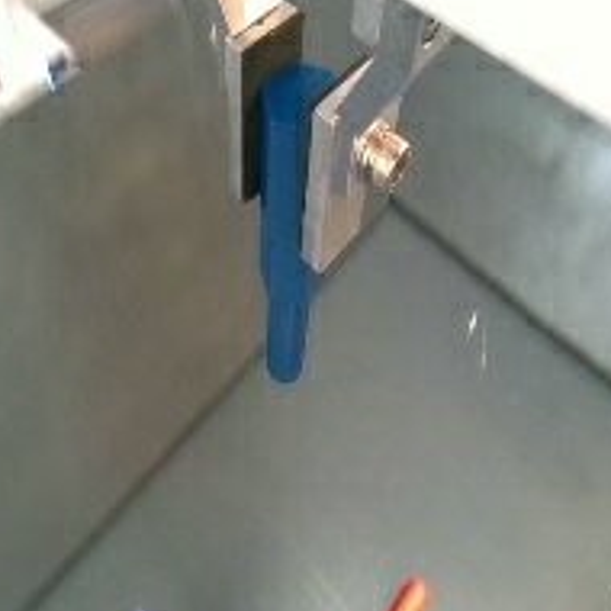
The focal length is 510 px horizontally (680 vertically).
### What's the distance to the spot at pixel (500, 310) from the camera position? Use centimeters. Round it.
47 centimeters

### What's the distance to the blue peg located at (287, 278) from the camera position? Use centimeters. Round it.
16 centimeters

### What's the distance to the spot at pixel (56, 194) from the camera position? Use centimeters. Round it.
31 centimeters

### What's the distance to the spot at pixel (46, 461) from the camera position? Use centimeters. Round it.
31 centimeters

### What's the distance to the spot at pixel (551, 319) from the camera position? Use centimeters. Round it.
46 centimeters

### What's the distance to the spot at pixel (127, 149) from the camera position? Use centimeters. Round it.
34 centimeters

